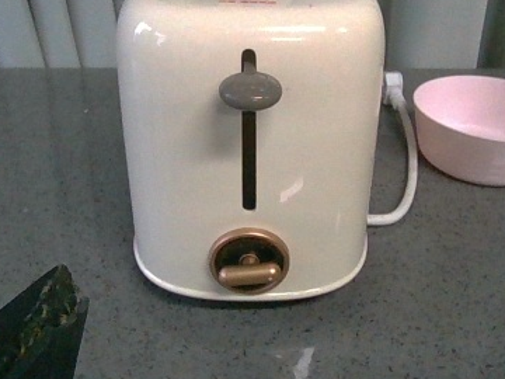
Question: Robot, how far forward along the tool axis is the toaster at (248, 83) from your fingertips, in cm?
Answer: 11.8 centimeters from the fingertips.

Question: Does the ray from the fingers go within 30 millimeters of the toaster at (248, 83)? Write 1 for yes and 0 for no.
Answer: 1

